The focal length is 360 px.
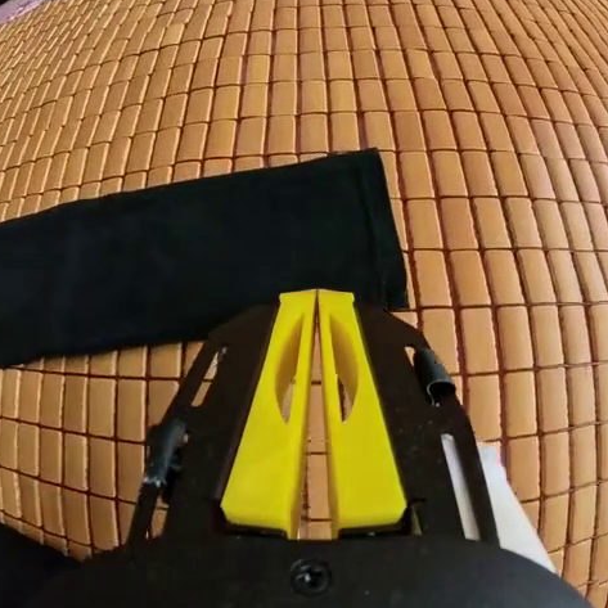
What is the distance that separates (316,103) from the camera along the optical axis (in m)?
0.24

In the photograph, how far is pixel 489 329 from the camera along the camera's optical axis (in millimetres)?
185

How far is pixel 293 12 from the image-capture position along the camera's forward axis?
27.1cm

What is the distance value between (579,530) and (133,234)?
337 mm

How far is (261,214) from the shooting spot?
217 mm

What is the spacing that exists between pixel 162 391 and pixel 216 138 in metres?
0.17

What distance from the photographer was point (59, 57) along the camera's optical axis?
0.986ft

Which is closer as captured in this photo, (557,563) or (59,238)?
(557,563)

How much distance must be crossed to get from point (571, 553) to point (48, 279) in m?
0.39

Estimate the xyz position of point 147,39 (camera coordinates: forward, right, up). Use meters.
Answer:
(0.283, -0.159, 0.261)

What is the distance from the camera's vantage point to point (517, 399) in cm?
17.4

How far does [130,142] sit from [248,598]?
0.30m

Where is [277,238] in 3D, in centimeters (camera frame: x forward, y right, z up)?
(21.2, -1.6, 3.9)

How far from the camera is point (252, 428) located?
0.241 ft

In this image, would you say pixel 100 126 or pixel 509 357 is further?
pixel 100 126

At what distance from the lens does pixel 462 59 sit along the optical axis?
23.8 cm

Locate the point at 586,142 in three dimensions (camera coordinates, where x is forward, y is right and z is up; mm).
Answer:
(209, 218, 124)

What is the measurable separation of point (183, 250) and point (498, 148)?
222mm

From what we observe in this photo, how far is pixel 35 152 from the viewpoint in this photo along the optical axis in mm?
265

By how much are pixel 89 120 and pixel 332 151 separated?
22.2 centimetres

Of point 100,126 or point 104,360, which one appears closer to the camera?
point 104,360
